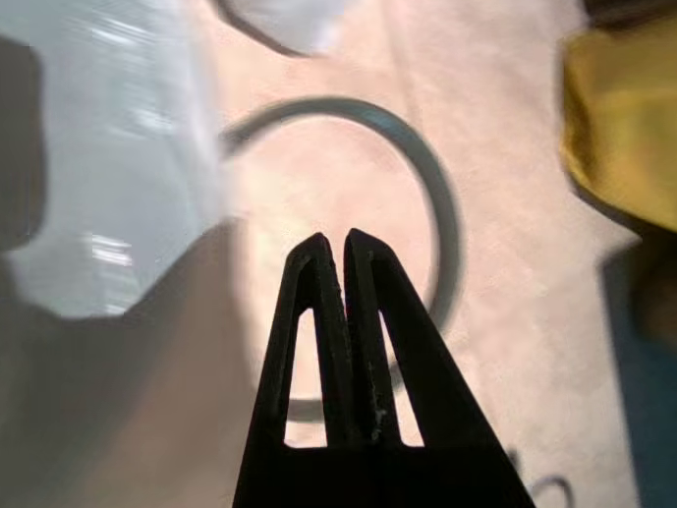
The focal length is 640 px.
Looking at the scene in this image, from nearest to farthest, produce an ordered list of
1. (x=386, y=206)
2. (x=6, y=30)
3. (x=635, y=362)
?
(x=6, y=30) → (x=386, y=206) → (x=635, y=362)

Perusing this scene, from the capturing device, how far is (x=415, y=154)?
1.794 feet

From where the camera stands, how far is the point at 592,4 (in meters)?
0.636

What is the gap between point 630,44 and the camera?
0.562m

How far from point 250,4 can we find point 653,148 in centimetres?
37.5

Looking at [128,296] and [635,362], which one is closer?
[128,296]

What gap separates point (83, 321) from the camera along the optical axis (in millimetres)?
419

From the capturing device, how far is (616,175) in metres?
0.616

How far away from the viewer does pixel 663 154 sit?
583 millimetres

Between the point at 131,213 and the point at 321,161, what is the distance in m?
0.155

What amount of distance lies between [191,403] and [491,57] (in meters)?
0.392

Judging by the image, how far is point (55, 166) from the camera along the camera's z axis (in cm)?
39.9

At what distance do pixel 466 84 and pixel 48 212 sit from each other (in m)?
0.363

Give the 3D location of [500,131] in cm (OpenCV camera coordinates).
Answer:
(14.4, -11.0, 59.7)

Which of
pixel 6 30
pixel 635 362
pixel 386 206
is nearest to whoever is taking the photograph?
pixel 6 30

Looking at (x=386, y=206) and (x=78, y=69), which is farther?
(x=386, y=206)

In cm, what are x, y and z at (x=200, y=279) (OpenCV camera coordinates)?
(-10.1, 1.9, 45.8)

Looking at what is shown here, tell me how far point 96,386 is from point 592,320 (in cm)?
50.5

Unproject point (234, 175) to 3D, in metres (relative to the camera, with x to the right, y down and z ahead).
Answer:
(-0.077, -0.057, 0.464)

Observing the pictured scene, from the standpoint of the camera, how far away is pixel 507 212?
0.611 m

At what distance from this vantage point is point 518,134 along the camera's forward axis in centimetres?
60.9

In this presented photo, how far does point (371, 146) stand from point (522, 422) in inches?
12.63

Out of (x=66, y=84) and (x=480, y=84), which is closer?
(x=66, y=84)
